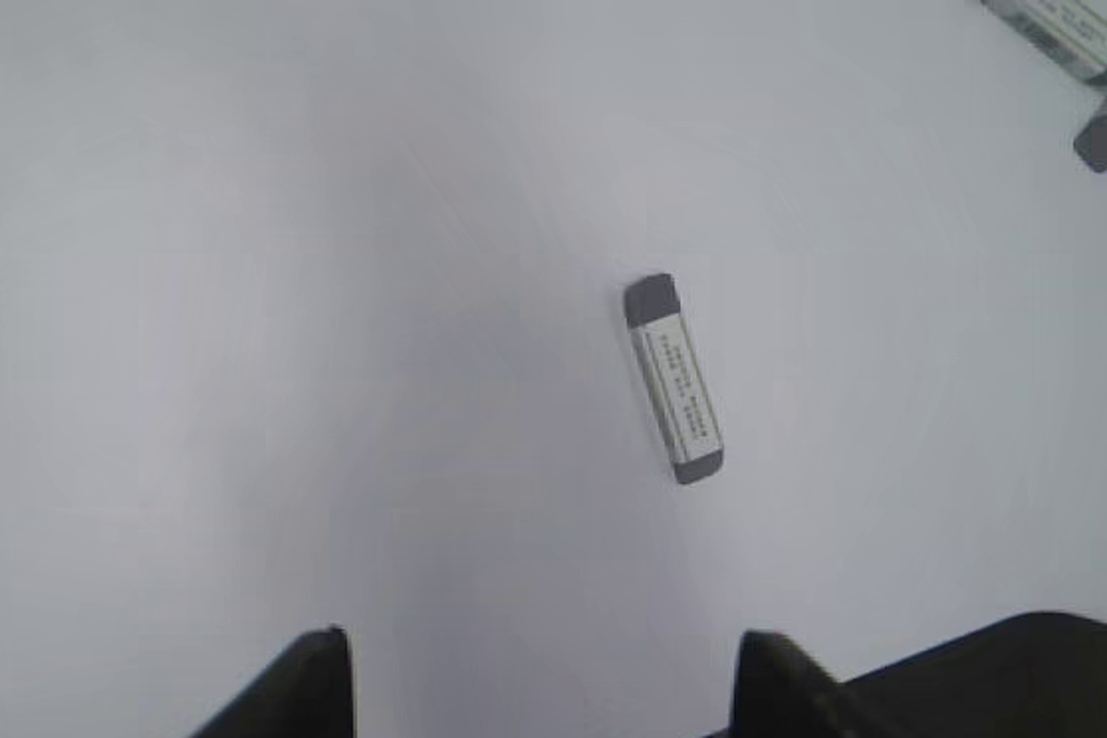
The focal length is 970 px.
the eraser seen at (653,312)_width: 1.6 cm
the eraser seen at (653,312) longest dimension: 6.3 cm
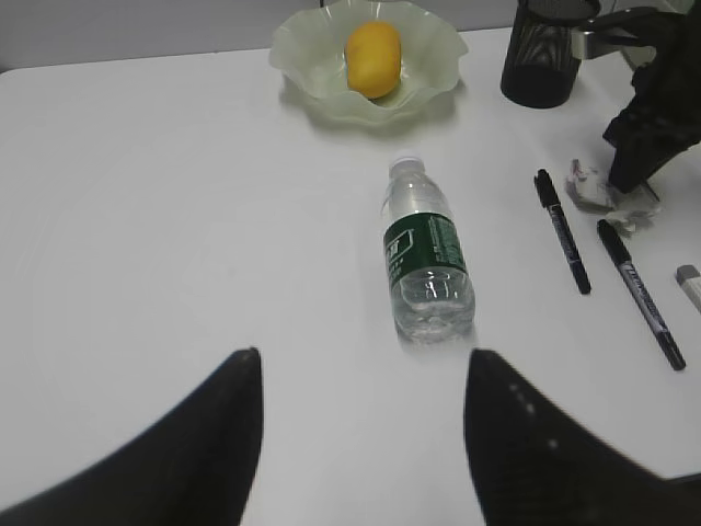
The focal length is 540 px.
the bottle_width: 5.5 cm
